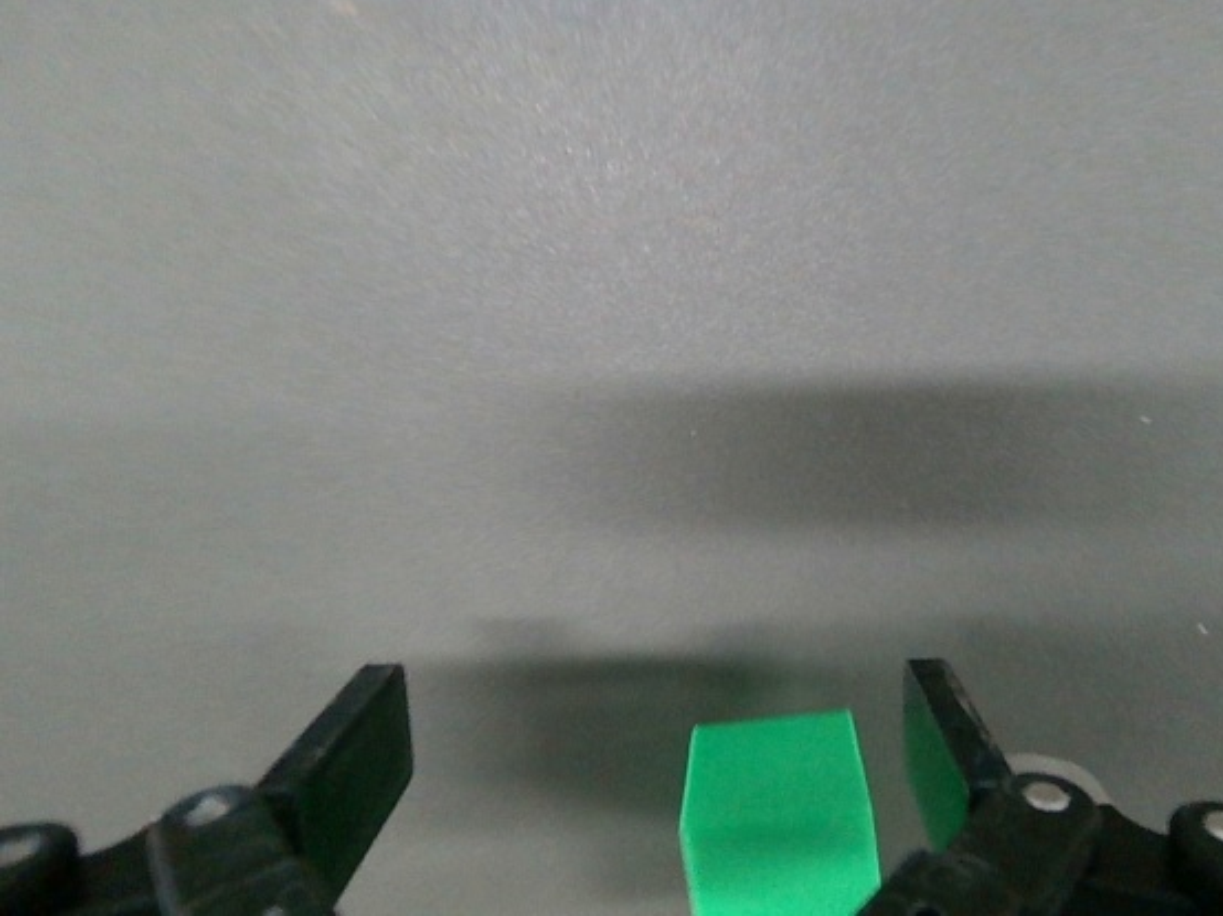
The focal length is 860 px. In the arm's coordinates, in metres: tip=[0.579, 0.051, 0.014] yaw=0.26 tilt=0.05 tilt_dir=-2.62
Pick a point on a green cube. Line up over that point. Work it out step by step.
Green cube: at (775, 811)
Going straight down, the gripper lands at: (667, 684)
Gap right in the picture: about 0.022 m
Gap up in the picture: about -0.011 m
Picture right, in the arm's axes = (cos(yaw), sin(yaw)) = (cos(0.26), sin(0.26)) = (0.966, 0.257)
Picture up, in the arm's axes = (-sin(yaw), cos(yaw)) = (-0.257, 0.966)
Move = gap right * picture right + gap up * picture up = 0.022 * (0.966, 0.257) + (-0.011) * (-0.257, 0.966) = (0.024, -0.005) m
New position = tip + move = (0.579, 0.051) + (0.024, -0.005) = (0.603, 0.046) m
Distance to move = sqrt(0.024^2 + (-0.005)^2) = 0.025 m
Lined up before moving (within 0.02 m)? 0.025 >= 0.02, so no
